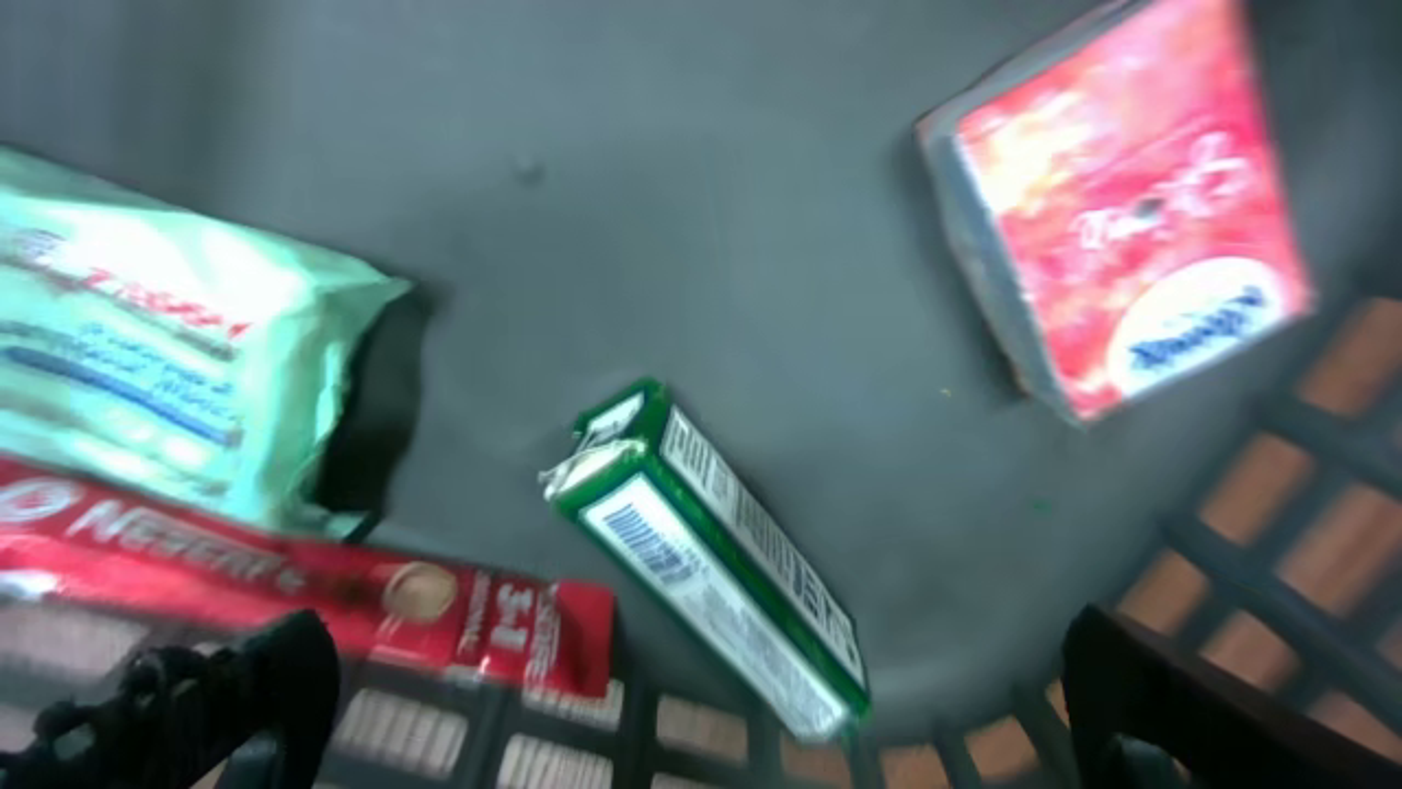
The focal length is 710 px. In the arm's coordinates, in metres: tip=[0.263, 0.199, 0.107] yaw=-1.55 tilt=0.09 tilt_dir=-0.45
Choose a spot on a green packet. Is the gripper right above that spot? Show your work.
Green packet: at (645, 485)
Spot straight below the gripper: (688, 424)
Offset right in the image ≈ -0.009 m
Offset up in the image ≈ -0.005 m
Image right, in the arm's axes = (cos(yaw), sin(yaw)) = (cos(-1.55), sin(-1.55)) = (0.021, -1.000)
Image up, in the arm's axes = (-sin(yaw), cos(yaw)) = (1.000, 0.021)
Move = offset right · image right + offset up · image up = -0.009 · (0.021, -1.000) + (-0.005) · (1.000, 0.021) = (-0.005, 0.009) m
New position = tip + move = (0.263, 0.199) + (-0.005, 0.009) = (0.258, 0.208) m
Distance to move = √((-0.005)² + 0.009²) = 0.010 m
Lined up (within 0.02 m)? 0.010 < 0.02, so yes
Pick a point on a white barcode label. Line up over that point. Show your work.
White barcode label: at (693, 459)
Spot straight below the gripper: (688, 424)
Offset right in the image ≈ 0.002 m
Offset up in the image ≈ -0.008 m
Image right, in the arm's axes = (cos(yaw), sin(yaw)) = (cos(-1.55), sin(-1.55)) = (0.021, -1.000)
Image up, in the arm's axes = (-sin(yaw), cos(yaw)) = (1.000, 0.021)
Move = offset right · image right + offset up · image up = 0.002 · (0.021, -1.000) + (-0.008) · (1.000, 0.021) = (-0.008, -0.002) m
New position = tip + move = (0.263, 0.199) + (-0.008, -0.002) = (0.255, 0.197) m
Distance to move = √((-0.008)² + (-0.002)²) = 0.008 m
Already lined up (within 0.02 m)? 0.008 < 0.02, so yes
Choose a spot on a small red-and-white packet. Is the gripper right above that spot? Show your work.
Small red-and-white packet: at (104, 546)
Spot straight below the gripper: (688, 424)
Offset right in the image ≈ -0.121 m
Offset up in the image ≈ -0.018 m
Image right, in the arm's axes = (cos(yaw), sin(yaw)) = (cos(-1.55), sin(-1.55)) = (0.021, -1.000)
Image up, in the arm's axes = (-sin(yaw), cos(yaw)) = (1.000, 0.021)
Move = offset right · image right + offset up · image up = -0.121 · (0.021, -1.000) + (-0.018) · (1.000, 0.021) = (-0.021, 0.121) m
New position = tip + move = (0.263, 0.199) + (-0.021, 0.121) = (0.242, 0.320) m
Distance to move = √((-0.021)² + 0.121²) = 0.123 m
Lined up (within 0.02 m)? 0.123 ≥ 0.02, so no
